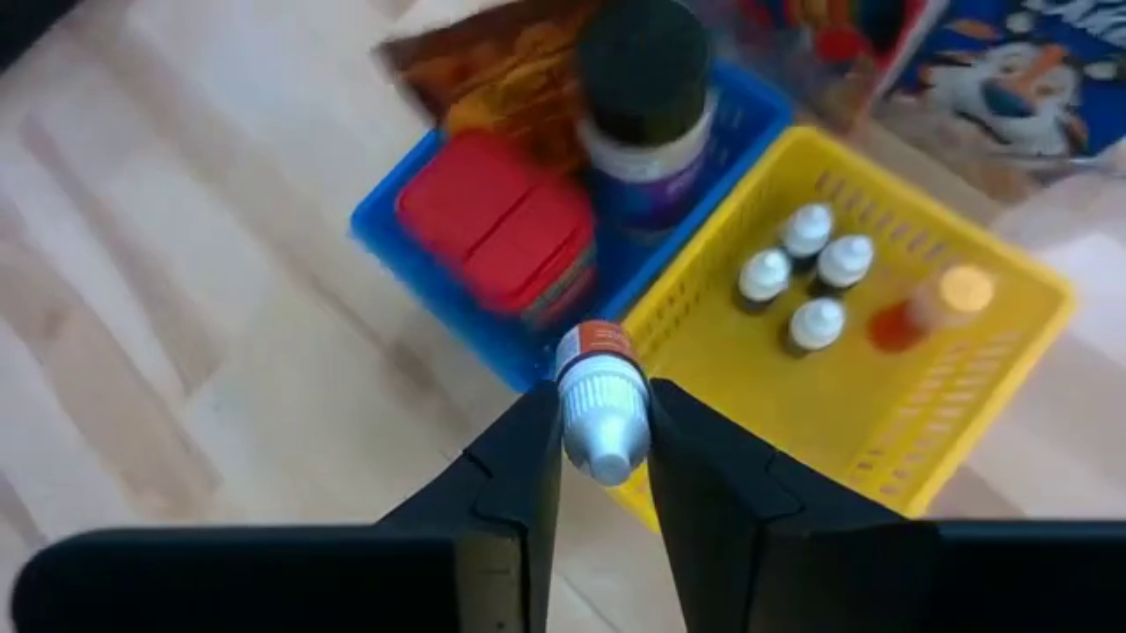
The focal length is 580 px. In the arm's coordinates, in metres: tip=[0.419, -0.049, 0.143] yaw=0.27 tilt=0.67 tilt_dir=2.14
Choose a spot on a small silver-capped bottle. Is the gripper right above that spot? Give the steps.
Small silver-capped bottle: at (600, 408)
Spot straight below the gripper: (615, 411)
Offset right in the image: about 0.000 m
Offset up in the image: about -0.001 m
Image right, in the arm's axes = (cos(yaw), sin(yaw)) = (cos(0.27), sin(0.27)) = (0.964, 0.267)
Image up, in the arm's axes = (-sin(yaw), cos(yaw)) = (-0.267, 0.964)
Move = offset right * image right + offset up * image up = 0.000 * (0.964, 0.267) + (-0.001) * (-0.267, 0.964) = (0.000, -0.001) m
New position = tip + move = (0.419, -0.049) + (0.000, -0.001) = (0.419, -0.050) m
Distance to move = sqrt(0.000^2 + (-0.001)^2) = 0.001 m
Lined up (within 0.02 m)? 0.001 < 0.02, so yes
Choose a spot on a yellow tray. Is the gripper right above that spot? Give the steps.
Yellow tray: at (986, 380)
Spot straight below the gripper: (615, 411)
Offset right in the image: about 0.112 m
Offset up in the image: about 0.019 m
Image right, in the arm's axes = (cos(yaw), sin(yaw)) = (cos(0.27), sin(0.27)) = (0.964, 0.267)
Image up, in the arm's axes = (-sin(yaw), cos(yaw)) = (-0.267, 0.964)
Move = offset right * image right + offset up * image up = 0.112 * (0.964, 0.267) + 0.019 * (-0.267, 0.964) = (0.103, 0.048) m
New position = tip + move = (0.419, -0.049) + (0.103, 0.048) = (0.522, -0.001) m
Distance to move = sqrt(0.103^2 + 0.048^2) = 0.114 m
Lined up (within 0.02 m)? 0.114 >= 0.02, so no
